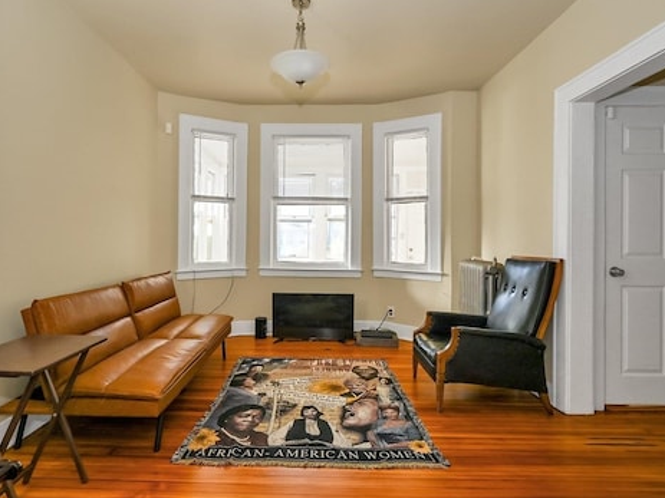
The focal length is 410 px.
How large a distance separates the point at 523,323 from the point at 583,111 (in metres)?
1.49

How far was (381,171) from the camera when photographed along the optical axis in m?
4.82

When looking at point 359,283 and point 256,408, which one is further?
point 359,283

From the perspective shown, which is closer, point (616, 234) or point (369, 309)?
point (616, 234)

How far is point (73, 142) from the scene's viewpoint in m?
2.79

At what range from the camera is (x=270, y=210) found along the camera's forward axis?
484 centimetres

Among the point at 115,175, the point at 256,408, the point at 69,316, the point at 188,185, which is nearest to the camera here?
the point at 69,316

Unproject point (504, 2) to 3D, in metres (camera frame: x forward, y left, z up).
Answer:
(2.79, -1.13, 1.63)

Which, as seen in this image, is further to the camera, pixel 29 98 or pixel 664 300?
pixel 664 300

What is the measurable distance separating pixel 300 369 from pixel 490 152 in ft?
9.15

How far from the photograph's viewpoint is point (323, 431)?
2.48m

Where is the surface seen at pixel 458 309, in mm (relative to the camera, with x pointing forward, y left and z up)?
(4235, -1275, -615)

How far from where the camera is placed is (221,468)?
206 cm

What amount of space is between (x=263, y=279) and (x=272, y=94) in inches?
82.7

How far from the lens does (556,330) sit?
118 inches

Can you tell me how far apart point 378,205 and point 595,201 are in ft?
7.54

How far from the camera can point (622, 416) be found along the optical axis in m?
2.88

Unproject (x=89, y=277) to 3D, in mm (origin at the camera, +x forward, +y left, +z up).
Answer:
(3004, 1859, -219)

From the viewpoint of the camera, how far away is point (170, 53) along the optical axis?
3425 millimetres

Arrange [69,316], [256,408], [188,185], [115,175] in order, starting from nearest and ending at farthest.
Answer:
1. [69,316]
2. [256,408]
3. [115,175]
4. [188,185]

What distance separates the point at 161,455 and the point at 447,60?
12.2 feet

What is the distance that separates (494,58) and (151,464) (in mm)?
3960

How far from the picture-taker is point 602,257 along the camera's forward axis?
2952 millimetres
